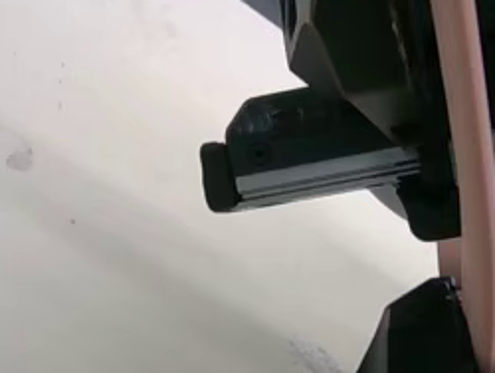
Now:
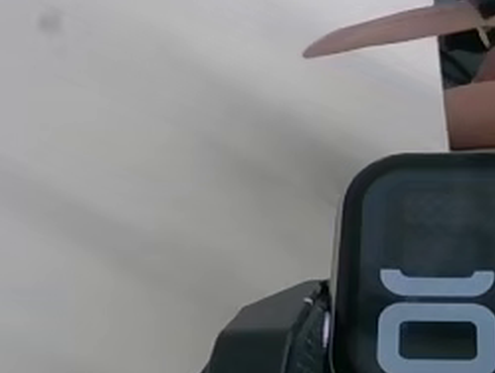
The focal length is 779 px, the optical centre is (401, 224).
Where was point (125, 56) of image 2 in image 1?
[98, 197]
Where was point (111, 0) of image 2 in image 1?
[91, 136]
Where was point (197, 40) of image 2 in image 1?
[179, 181]
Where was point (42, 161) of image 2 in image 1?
out of view
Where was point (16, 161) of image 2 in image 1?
out of view
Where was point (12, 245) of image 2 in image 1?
out of view
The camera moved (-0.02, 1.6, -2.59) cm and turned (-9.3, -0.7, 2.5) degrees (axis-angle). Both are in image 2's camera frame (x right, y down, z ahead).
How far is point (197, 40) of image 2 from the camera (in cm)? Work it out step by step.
Match in image 1: (179, 181)
Lens distortion: small
With the camera's turn undone = (179, 181) rotated by (9.3, 0.7, -2.5) degrees = (180, 62)
Shift in y = 62 - 40 = 22 px
Pixels from centre = 62 - 224 = -162 px
Depth = (focal length * move down - pixels from centre * move ahead) / shift = (779 * 1.6 - (-162) * (-2.59)) / 22 = (1246.4 - 419.58) / 22 = 826.82 / 22 = 37.6 cm
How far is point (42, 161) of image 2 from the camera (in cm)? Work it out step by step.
Match in image 1: out of view, so can't triangulate
Depth by eye ~ 24.8 cm
